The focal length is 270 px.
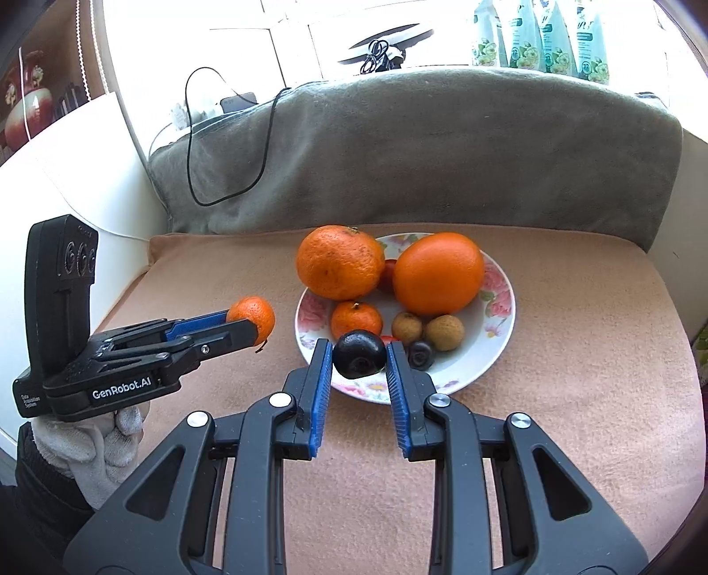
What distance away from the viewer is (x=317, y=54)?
80.7 centimetres

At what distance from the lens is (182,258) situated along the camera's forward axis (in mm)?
429

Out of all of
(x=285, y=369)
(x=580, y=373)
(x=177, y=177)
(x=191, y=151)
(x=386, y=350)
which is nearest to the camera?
(x=386, y=350)

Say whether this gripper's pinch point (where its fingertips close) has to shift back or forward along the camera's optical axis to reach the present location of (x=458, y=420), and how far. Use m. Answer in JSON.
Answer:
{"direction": "back", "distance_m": 0.062}

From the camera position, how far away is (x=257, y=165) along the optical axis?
0.315 m

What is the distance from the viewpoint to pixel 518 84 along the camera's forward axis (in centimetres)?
16.5

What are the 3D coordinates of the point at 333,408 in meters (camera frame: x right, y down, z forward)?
(-0.016, 0.095, 0.186)

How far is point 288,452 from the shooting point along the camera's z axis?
0.065 meters

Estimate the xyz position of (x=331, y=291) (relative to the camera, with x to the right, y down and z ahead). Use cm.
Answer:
(-1.8, 0.9, 20.6)

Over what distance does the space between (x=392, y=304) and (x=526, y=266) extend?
5.65 inches

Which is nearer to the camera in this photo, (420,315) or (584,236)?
(420,315)

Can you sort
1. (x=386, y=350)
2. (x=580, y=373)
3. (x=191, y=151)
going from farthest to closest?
(x=191, y=151), (x=580, y=373), (x=386, y=350)

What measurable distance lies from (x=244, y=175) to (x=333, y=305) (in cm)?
22.6

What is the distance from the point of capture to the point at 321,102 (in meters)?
0.237

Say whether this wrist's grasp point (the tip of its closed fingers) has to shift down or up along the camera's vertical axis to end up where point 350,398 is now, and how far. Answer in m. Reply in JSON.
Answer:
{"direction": "down", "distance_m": 0.052}

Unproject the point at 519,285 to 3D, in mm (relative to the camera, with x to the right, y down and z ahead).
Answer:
(155, 6, 224)

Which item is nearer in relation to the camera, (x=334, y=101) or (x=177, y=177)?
(x=334, y=101)

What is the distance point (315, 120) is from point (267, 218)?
0.502 feet

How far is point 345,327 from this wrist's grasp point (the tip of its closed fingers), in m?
0.073

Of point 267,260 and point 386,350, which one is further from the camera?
point 267,260

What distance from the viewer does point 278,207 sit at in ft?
1.082

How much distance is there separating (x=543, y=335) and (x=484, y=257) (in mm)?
87

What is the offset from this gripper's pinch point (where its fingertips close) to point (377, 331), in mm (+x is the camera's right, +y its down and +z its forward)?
(16, 3, 76)

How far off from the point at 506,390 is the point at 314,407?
0.498 feet

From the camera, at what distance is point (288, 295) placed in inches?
11.45

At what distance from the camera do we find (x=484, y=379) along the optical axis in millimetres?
172

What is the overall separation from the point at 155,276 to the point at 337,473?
46.5cm
